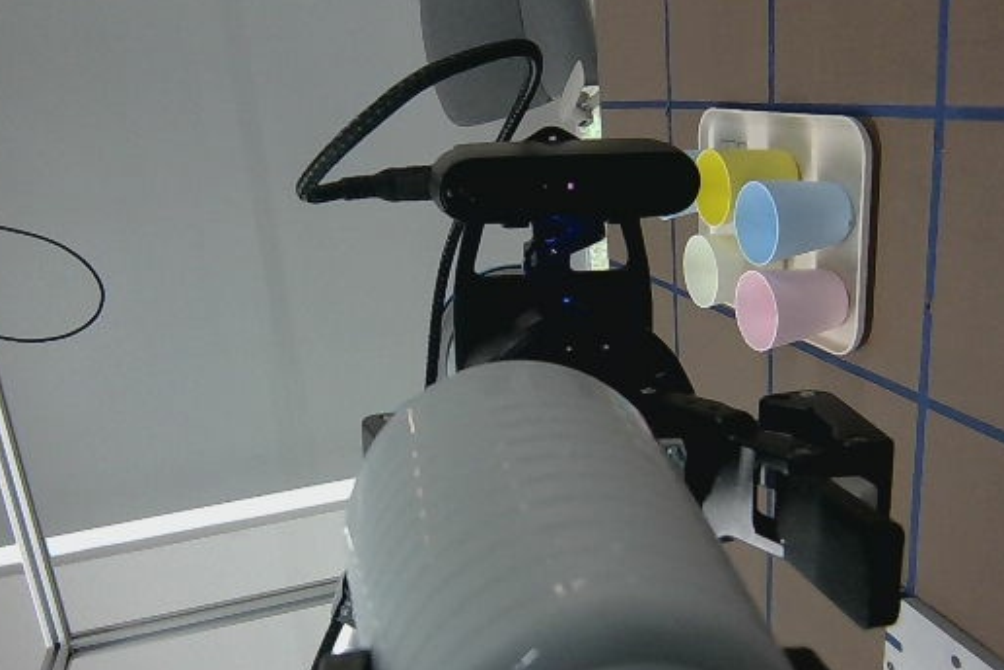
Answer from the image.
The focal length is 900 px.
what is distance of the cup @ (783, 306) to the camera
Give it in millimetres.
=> 825 mm
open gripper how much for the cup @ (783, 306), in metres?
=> 0.063 m
